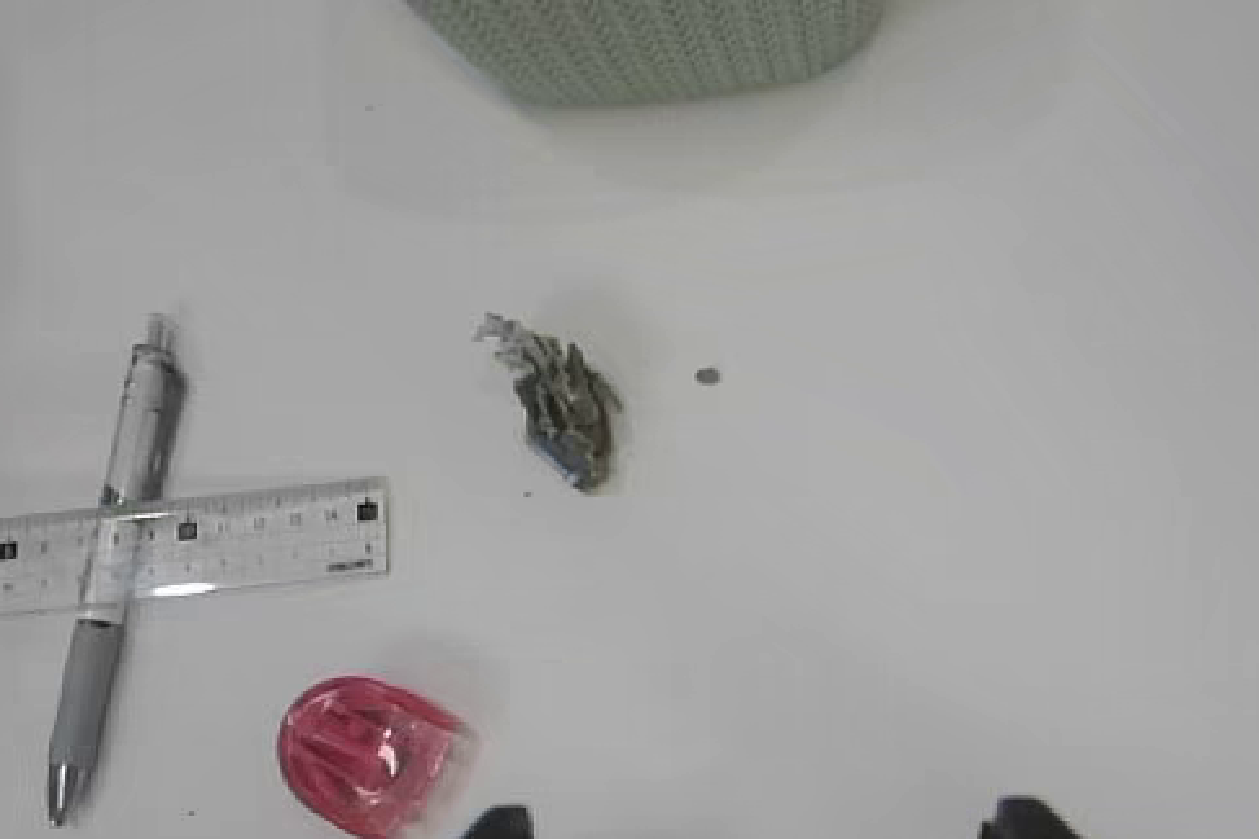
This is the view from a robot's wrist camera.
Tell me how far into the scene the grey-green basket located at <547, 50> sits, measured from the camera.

The camera is 34.0 cm from the grey-green basket located at <547, 50>.

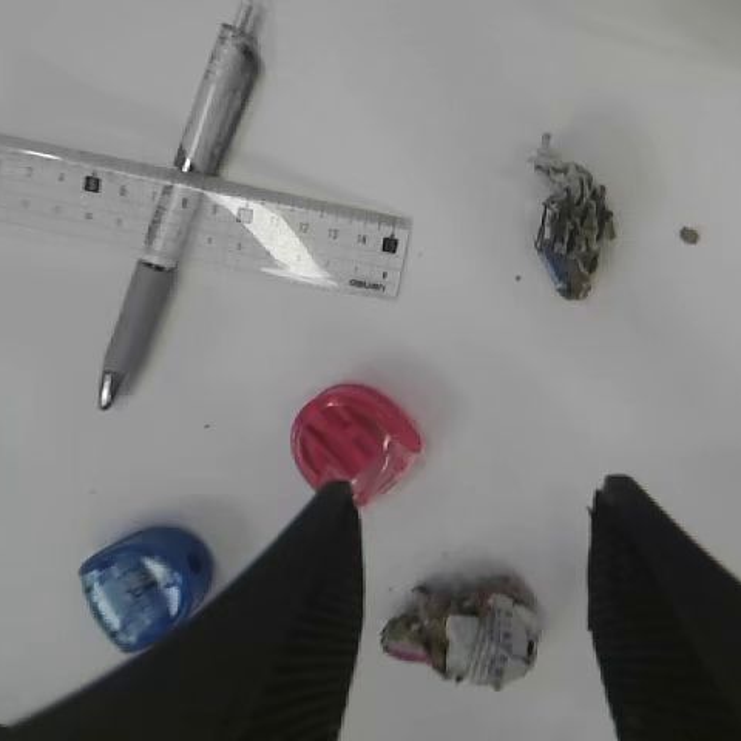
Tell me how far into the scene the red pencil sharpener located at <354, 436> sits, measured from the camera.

The camera is 25.8 cm from the red pencil sharpener located at <354, 436>.

